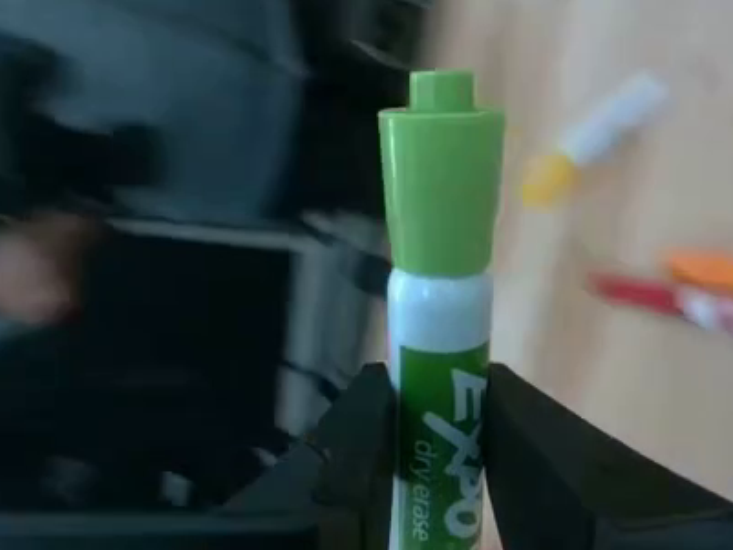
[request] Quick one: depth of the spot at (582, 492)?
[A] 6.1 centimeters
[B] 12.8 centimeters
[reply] [A]
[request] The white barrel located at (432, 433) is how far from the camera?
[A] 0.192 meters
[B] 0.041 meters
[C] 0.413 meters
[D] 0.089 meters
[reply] [D]
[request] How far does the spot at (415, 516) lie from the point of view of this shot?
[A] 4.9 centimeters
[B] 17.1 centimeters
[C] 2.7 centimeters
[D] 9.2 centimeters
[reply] [D]
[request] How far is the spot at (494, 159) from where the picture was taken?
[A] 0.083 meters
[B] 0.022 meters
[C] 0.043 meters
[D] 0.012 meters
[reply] [A]
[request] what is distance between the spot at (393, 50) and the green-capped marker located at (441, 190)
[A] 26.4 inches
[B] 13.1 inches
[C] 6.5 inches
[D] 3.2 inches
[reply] [B]
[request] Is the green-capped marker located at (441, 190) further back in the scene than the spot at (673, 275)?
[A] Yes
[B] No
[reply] [B]
